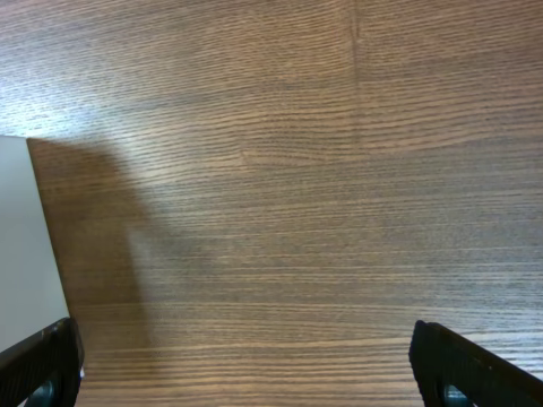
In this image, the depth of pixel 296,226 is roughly 24.2 centimetres.
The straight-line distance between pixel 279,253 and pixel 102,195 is 13.3 centimetres.
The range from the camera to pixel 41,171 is 26.0 centimetres.
